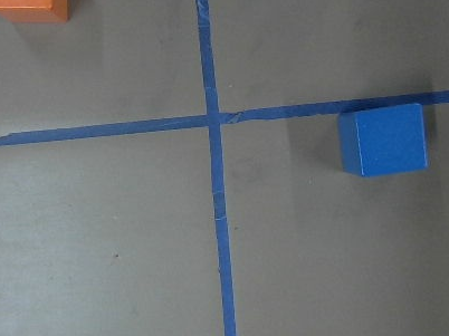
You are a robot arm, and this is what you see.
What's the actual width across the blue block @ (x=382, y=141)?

6.0 cm

